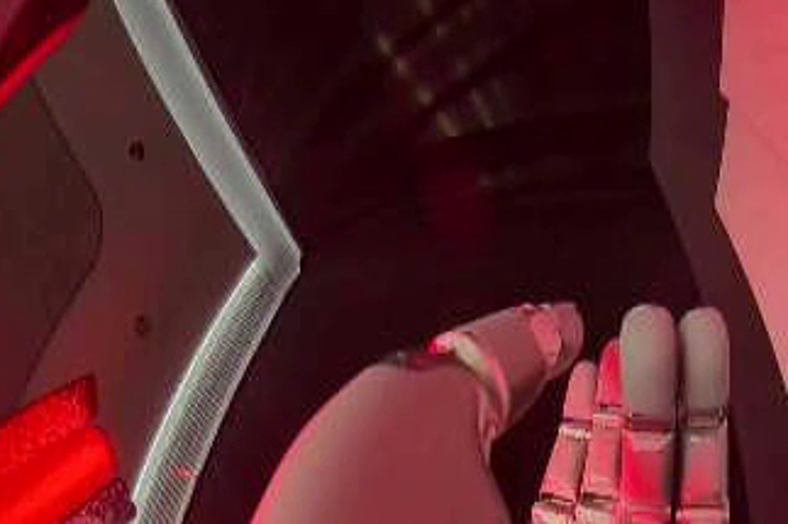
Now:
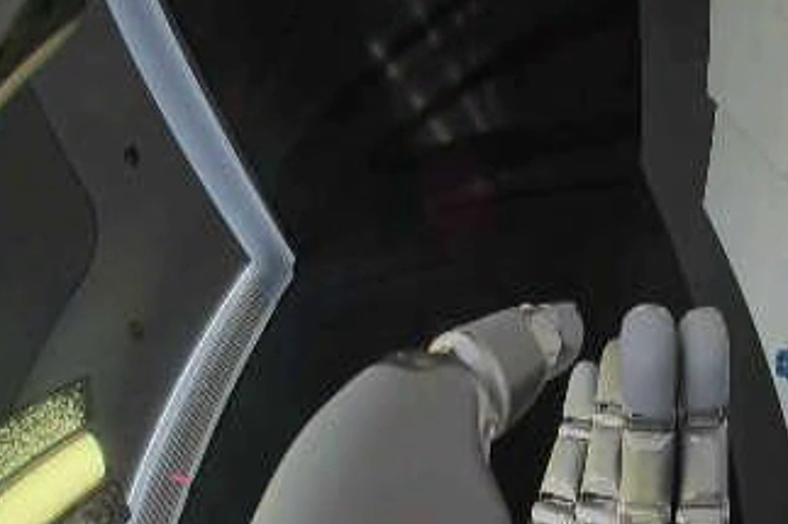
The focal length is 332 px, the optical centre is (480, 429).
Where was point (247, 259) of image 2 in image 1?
[253, 254]
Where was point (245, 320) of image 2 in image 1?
[250, 316]
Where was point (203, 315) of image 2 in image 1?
[208, 311]
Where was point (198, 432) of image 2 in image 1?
[203, 428]
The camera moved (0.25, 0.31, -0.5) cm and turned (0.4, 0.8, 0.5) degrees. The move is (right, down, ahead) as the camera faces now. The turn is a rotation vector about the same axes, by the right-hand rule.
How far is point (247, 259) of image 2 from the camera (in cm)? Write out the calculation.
Match in image 1: (253, 254)
Lens distortion: too large to triangulate
Estimated depth ≈ 142.9 cm
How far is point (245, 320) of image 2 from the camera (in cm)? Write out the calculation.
Match in image 1: (250, 316)
Lens distortion: too large to triangulate
Estimated depth ≈ 137.8 cm
